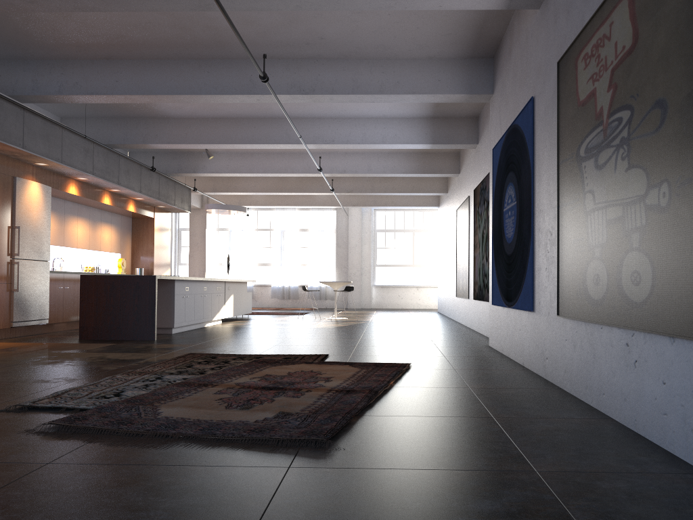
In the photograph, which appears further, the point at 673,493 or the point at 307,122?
the point at 307,122

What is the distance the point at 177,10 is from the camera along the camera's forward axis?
19.0 ft

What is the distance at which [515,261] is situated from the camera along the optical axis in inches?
262

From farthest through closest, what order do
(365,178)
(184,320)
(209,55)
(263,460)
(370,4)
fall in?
(365,178), (184,320), (209,55), (370,4), (263,460)

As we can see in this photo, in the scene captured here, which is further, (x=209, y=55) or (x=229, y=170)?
(x=229, y=170)

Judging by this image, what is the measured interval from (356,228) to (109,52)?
578 inches

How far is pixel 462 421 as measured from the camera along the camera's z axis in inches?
143

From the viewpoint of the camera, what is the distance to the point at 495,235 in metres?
7.90

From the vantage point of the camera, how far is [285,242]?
22.6 m

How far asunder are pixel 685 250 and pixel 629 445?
3.45ft

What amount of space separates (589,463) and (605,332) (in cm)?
132

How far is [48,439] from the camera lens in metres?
3.16

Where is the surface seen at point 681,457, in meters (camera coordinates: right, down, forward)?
(1.49, 0.89, 2.88)

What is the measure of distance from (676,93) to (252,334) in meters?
8.25

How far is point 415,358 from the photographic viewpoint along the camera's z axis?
684cm

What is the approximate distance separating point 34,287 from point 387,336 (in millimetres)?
5676

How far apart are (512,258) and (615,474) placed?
4.34 meters

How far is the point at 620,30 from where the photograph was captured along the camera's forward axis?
365cm

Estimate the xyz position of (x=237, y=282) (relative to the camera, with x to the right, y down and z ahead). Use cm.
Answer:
(-317, 21, 1415)

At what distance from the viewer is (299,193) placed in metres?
17.2

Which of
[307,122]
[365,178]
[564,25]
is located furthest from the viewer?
[365,178]

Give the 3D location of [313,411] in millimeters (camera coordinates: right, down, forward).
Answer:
(-370, 868, 3765)

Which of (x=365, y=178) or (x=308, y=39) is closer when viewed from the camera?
(x=308, y=39)
